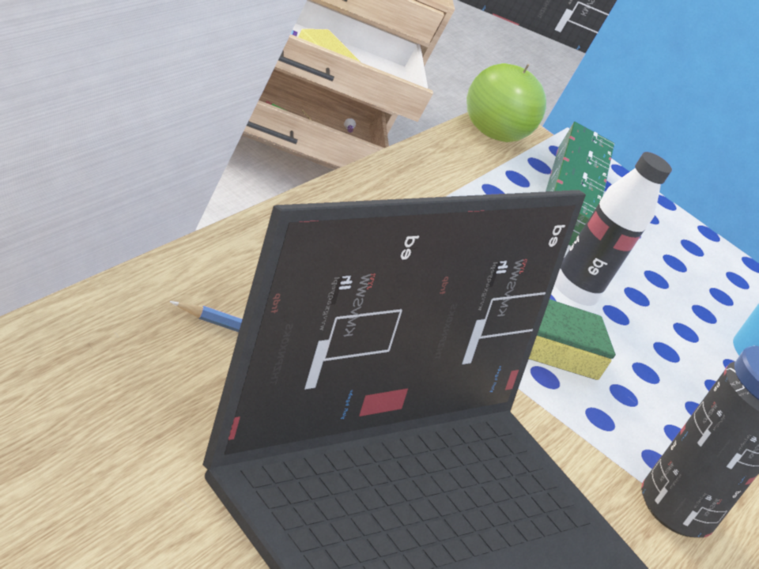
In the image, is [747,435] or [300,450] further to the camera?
[747,435]

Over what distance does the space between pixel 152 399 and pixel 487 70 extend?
2.231ft

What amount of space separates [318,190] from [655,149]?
692 mm

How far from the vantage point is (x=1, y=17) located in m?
1.404

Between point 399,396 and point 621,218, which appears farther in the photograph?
point 621,218

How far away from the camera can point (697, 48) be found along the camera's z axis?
6.440 feet

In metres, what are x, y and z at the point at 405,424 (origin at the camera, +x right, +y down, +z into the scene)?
(0.019, 0.103, 1.208)

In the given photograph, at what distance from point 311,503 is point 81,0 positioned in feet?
1.987

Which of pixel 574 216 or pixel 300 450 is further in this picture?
pixel 574 216

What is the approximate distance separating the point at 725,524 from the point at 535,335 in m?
0.227

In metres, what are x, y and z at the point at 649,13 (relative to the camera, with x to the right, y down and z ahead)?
(0.323, -0.325, 1.979)

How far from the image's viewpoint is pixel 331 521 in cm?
109.2

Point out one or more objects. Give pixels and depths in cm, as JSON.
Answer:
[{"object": "sponge", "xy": [573, 341], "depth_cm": 138.4}]

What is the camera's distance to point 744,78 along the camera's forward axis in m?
1.946

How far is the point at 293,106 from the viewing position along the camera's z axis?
3.352 m

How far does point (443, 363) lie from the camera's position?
1204 mm

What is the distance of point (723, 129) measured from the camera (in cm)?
197.5

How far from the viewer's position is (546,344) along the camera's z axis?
1382 mm
